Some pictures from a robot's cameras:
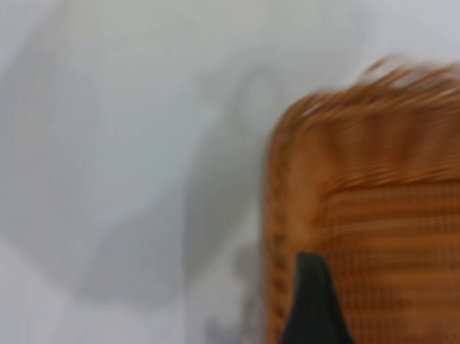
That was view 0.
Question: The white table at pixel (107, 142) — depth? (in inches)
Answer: Seen from the camera, the white table at pixel (107, 142) lies at a depth of 13.6 inches.

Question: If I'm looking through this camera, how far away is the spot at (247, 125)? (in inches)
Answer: The distance from the camera to the spot at (247, 125) is 13.1 inches.

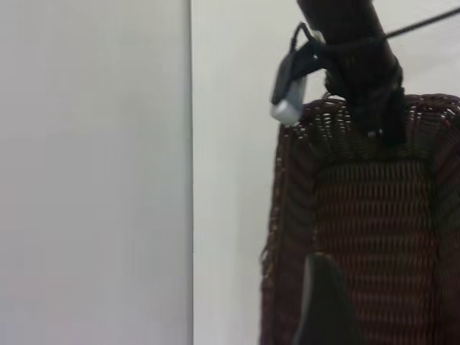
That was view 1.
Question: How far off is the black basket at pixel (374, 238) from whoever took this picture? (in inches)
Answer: In camera coordinates, the black basket at pixel (374, 238) has a depth of 24.1 inches.

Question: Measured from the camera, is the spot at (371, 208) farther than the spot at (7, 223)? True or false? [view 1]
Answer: True.

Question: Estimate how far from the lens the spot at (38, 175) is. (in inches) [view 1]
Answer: From the lens, the spot at (38, 175) is about 23.2 inches away.

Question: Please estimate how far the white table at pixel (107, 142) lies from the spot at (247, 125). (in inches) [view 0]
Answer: Measured in 3D, the distance from the white table at pixel (107, 142) to the spot at (247, 125) is 4.3 inches.

